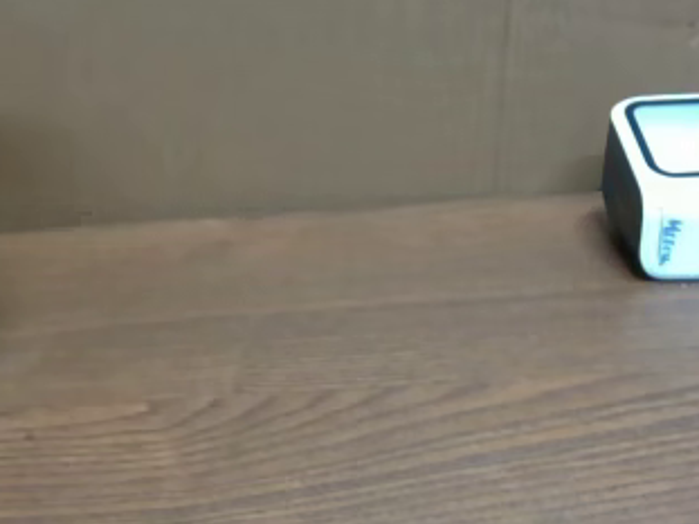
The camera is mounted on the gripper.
Find the depth of the spot at pixel column 479, row 480.
a) 19.8 cm
b) 33.8 cm
c) 6.8 cm
d) 11.6 cm
b
Which of the two, the spot at pixel column 176, row 419 or the spot at pixel column 484, row 5, is further from the camera?
a) the spot at pixel column 176, row 419
b) the spot at pixel column 484, row 5
b
Looking at this photo, is the spot at pixel column 385, row 142 or the spot at pixel column 82, row 459 farther from where the picture was taken?
a) the spot at pixel column 82, row 459
b) the spot at pixel column 385, row 142
b
I need to know if the spot at pixel column 149, row 432 is closer than 80 cm to the camera.
a) Yes
b) No
a
How far away does the spot at pixel column 306, row 372 sit from the point where this was shot?
a) 13.6 cm
b) 23.8 cm
c) 41.5 cm
d) 72.5 cm
c
What is the distance between the spot at pixel column 484, row 5 and the spot at pixel column 82, row 459, measured point to point?
a) 43.9 cm
b) 92.6 cm
a
